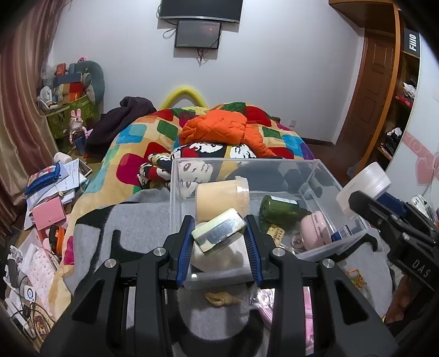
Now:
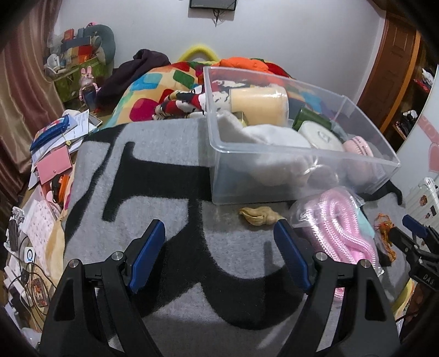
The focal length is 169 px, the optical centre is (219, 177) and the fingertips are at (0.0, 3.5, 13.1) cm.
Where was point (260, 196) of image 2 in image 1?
[221, 282]
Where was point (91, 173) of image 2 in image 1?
[89, 258]
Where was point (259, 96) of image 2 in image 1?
[222, 192]
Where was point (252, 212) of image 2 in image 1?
[214, 296]
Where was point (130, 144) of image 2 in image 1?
[117, 233]
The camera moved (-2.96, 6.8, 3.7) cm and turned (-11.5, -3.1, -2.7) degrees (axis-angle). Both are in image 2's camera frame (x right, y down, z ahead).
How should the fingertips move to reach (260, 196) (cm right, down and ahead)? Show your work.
Match in image 1: (221, 282)
Lens distortion: too large to triangulate
Estimated depth: about 14.3 cm
Right of the camera = (x - centre x) * depth / focal length = (260 - 219) * 14.3 / 169 = 3.5 cm
Down from the camera = (y - centre y) * depth / focal length = (196 - 177) * 14.3 / 169 = 1.6 cm
Offset = (right, down, depth) - fingertips = (3.5, 1.6, 14.3) - (0.0, 3.5, 13.1) = (3.5, -1.9, 1.2) cm
Between the fingers? no
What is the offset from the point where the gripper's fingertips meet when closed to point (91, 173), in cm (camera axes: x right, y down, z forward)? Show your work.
Match in image 1: (89, 258)
Lens distortion: too large to triangulate
Estimated depth: about 14.2 cm
Right of the camera: about -13.7 cm
Down from the camera: about -0.4 cm
Offset = (right, down, depth) - fingertips = (-13.7, -0.4, 14.2) - (0.0, 3.5, 13.1) = (-13.7, -3.9, 1.1) cm
Between the fingers? no
